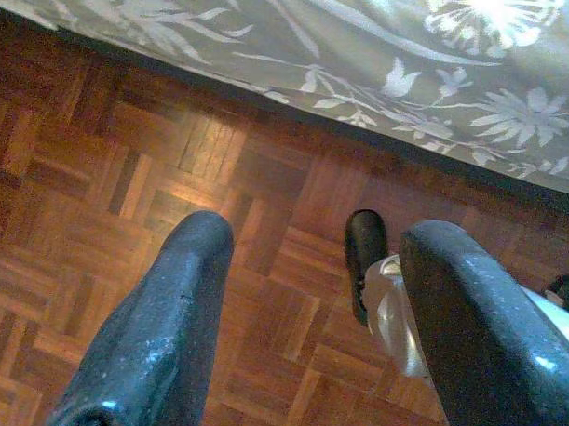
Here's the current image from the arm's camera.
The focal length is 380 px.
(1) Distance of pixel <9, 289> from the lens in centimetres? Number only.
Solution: 73.4
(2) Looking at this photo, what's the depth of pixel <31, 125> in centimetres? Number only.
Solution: 71.7
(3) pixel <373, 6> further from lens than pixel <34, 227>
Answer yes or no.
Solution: no
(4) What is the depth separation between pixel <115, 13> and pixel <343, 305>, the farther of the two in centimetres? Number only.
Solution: 29.2
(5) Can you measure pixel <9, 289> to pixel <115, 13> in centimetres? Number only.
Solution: 62.2
